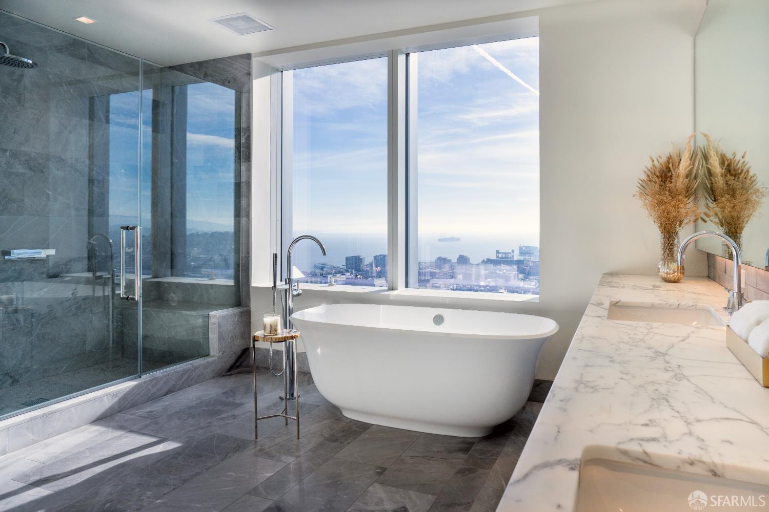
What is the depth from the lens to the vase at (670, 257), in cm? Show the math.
Opposite edges: (669, 233), (672, 282)
True size across the line of sight ≈ 26.5 cm
Size in the image = √((672 − 669)² + (282 − 233)²) = 49 px
Focal length ≈ 510 px
Distance = focal length × true size / size in the image = 510 × 26.5 / 49 = 275.8 cm
